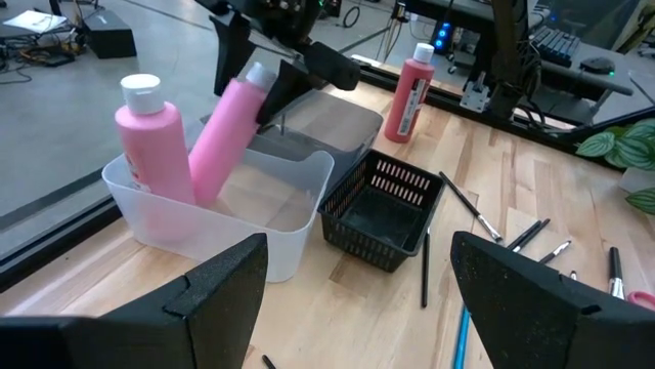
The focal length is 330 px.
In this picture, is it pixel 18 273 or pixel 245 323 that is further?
pixel 18 273

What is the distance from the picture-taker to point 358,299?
0.328 meters

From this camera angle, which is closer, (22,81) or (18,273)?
(18,273)

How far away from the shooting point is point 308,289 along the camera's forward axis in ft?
1.078

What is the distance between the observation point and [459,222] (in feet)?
1.478

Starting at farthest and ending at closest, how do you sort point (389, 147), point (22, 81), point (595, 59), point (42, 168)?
1. point (22, 81)
2. point (42, 168)
3. point (595, 59)
4. point (389, 147)

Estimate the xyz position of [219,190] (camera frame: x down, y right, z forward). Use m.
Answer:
(0.003, -0.124, 0.370)

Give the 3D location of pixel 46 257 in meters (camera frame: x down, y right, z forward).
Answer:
(0.065, -0.264, 0.305)

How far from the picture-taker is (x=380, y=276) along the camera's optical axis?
1.165 feet

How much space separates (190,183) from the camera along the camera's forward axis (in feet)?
1.075

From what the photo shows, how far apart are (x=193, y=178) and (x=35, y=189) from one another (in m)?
1.774

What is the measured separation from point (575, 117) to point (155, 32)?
143.40 inches

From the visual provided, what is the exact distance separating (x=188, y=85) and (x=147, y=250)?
2574 mm

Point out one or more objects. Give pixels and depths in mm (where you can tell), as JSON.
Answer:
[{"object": "pink bottle", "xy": [227, 129], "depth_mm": 343}, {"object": "clear bin", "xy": [221, 221]}]

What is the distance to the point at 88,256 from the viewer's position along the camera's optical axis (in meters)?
0.317

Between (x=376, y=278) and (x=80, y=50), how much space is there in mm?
3336

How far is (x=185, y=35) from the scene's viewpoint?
3.364 metres

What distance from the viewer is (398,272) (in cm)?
36.3
